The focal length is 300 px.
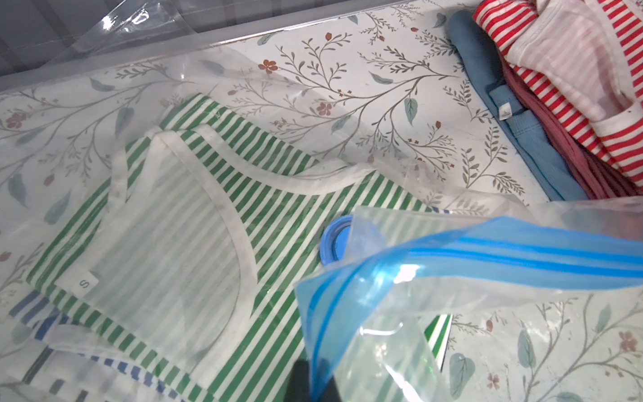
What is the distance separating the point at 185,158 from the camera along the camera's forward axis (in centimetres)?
25.1

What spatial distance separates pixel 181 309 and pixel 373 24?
34.0cm

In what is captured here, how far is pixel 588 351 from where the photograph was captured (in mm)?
250

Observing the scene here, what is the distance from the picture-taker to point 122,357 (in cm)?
20.1

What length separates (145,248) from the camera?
22.4cm

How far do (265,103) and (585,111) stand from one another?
27.9cm

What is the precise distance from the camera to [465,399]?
0.746ft

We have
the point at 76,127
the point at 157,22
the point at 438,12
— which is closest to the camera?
the point at 76,127

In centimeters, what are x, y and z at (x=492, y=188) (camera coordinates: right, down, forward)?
(16.0, -1.1, 29.3)

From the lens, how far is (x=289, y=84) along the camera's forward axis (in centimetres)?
31.2

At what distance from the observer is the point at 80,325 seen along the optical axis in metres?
0.20

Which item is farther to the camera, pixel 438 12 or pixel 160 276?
pixel 438 12

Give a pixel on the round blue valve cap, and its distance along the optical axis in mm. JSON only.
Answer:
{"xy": [333, 245], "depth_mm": 243}

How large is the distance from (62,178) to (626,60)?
0.49 meters

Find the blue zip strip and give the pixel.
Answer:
(533, 251)

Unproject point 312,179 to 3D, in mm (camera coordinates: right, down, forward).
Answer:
(-8, -17, 261)

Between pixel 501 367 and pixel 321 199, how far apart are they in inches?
7.25

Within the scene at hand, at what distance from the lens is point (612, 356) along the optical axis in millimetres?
250

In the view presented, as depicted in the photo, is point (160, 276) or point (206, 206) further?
point (206, 206)
